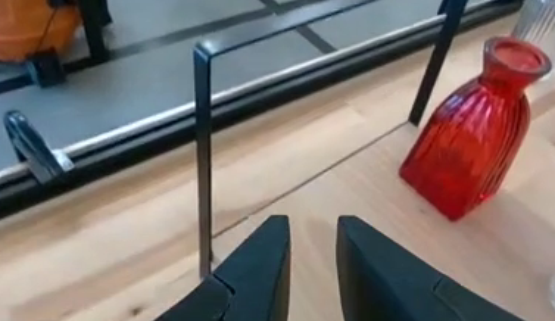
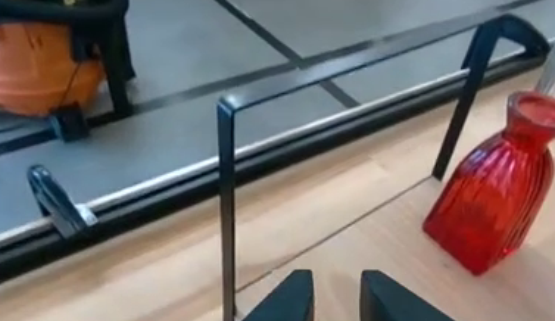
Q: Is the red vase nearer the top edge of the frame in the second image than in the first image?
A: No
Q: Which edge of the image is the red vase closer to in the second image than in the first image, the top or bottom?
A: Bottom
